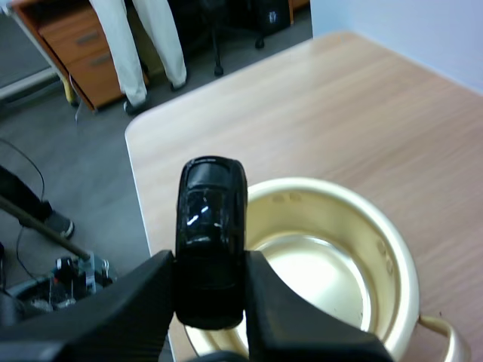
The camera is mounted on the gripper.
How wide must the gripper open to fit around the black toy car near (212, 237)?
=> 2.6 centimeters.
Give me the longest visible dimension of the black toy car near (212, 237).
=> 6.8 centimeters.
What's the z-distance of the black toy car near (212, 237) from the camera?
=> 10.7 centimeters.
